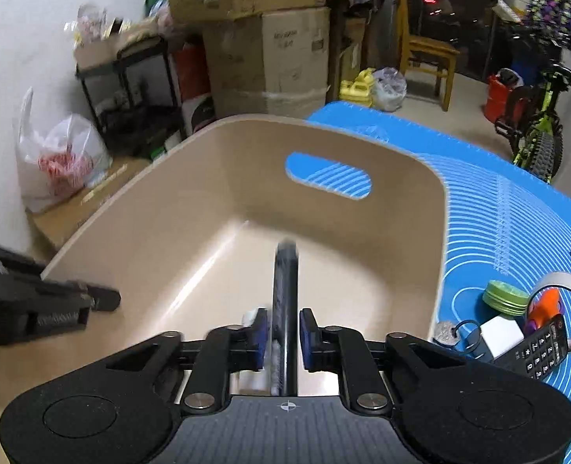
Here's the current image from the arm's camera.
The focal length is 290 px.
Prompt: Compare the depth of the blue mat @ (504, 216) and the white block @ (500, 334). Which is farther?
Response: Looks like the blue mat.

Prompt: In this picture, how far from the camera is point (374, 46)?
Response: About 61.3 inches.

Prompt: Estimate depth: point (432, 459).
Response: Around 1.4 inches.

